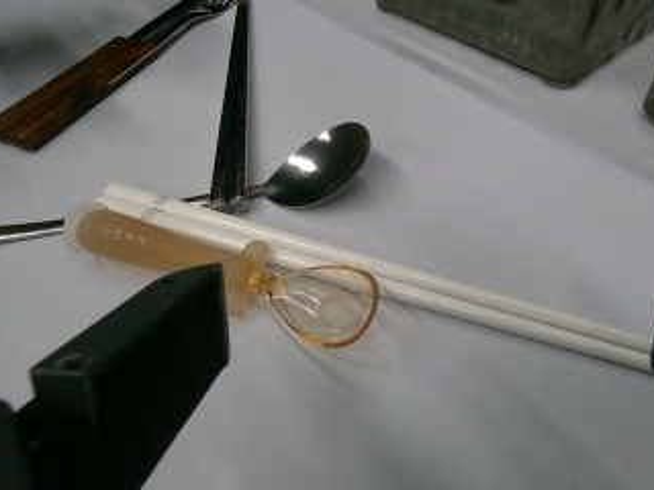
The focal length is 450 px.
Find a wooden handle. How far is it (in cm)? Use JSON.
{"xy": [35, 119], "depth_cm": 22.6}
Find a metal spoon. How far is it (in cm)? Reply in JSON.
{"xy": [317, 170], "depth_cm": 18.1}
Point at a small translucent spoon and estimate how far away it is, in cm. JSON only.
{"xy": [323, 299], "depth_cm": 15.2}
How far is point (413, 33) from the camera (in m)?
0.260
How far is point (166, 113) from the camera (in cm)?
23.7
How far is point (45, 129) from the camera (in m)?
0.225
